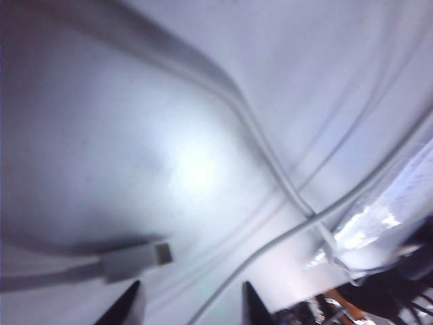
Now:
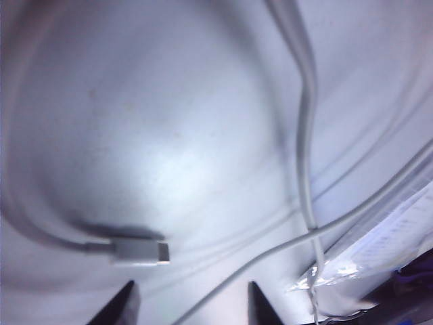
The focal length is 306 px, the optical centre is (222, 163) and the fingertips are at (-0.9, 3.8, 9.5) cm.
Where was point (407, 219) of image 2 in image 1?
[422, 174]
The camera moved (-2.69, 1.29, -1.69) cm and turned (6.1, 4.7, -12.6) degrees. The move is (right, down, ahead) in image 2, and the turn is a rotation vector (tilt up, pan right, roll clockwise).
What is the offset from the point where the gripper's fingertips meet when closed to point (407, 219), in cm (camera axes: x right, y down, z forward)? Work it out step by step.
Same point in image 1: (422, 174)
Lens distortion: small
Corrected for the turn = (422, 174) rotated by (-6.1, -4.7, 12.6) degrees = (381, 245)
Shift in x = 381 - 407 = -26 px
Pixels from centre = 381 - 222 = 159 px
Depth = (focal length * move right - pixels from centre * move ahead) / shift = (306 * (-2.69) - 159 * (-1.69)) / (-26) = (-823.14 - (-268.71)) / (-26) = -554.43 / (-26) = 21.3 cm
Right of the camera = (x - centre x) * depth / focal length = (407 - 222) * 21.3 / 306 = 12.9 cm
Down from the camera = (y - centre y) * depth / focal length = (219 - 163) * 21.3 / 306 = 3.9 cm
Offset = (right, down, depth) - fingertips = (12.9, 3.9, 21.3) - (-0.9, 3.8, 9.5) = (13.8, 0.1, 11.8) cm
Between the fingers? no
